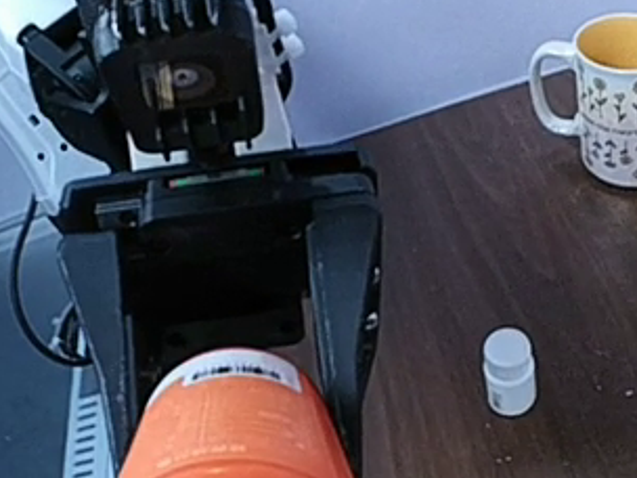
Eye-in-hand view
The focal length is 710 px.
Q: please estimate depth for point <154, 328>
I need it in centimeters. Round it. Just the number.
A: 23
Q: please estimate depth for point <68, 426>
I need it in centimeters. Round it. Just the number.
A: 55
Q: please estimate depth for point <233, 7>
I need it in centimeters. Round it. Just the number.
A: 15
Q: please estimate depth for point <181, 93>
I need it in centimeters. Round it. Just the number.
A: 16
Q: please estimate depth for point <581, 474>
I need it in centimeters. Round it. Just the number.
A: 41
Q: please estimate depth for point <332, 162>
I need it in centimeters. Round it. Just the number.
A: 22
